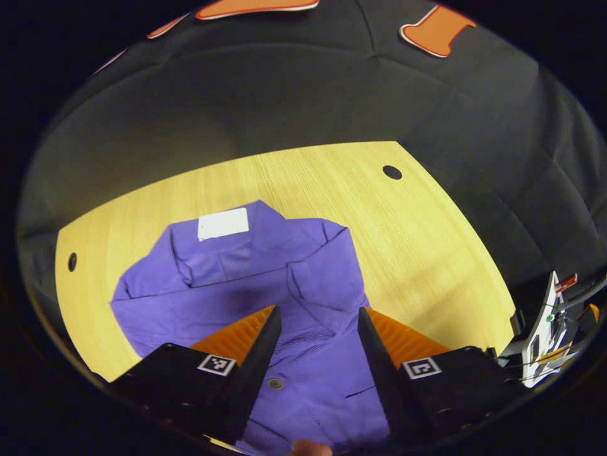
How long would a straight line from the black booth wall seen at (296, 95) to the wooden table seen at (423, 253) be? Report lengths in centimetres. 41.9
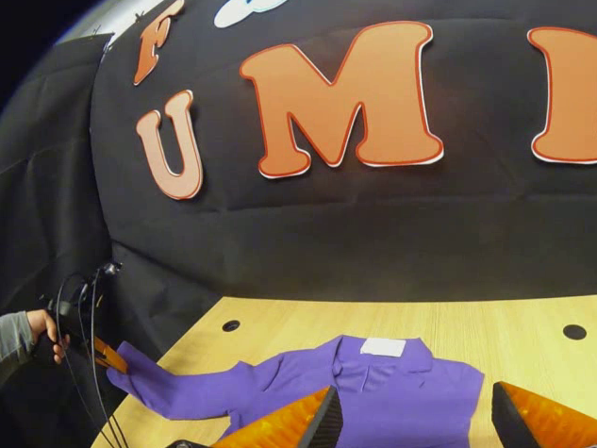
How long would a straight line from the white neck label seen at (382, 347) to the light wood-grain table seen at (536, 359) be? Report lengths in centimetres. 30.7
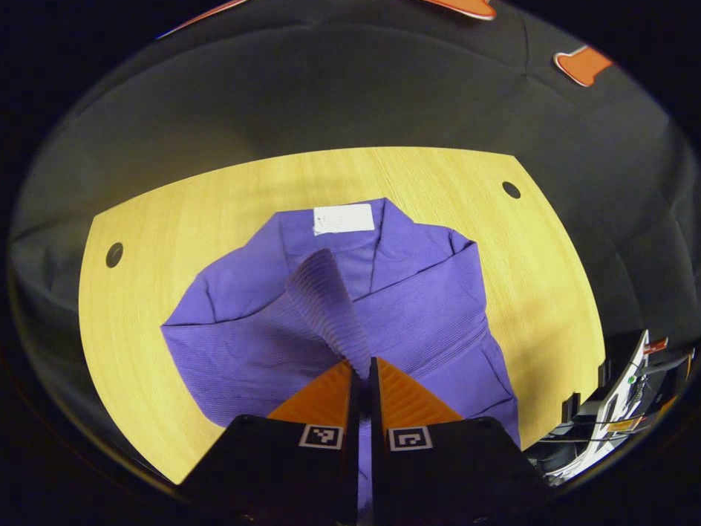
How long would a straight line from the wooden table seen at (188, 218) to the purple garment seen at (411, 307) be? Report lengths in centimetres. 39.1
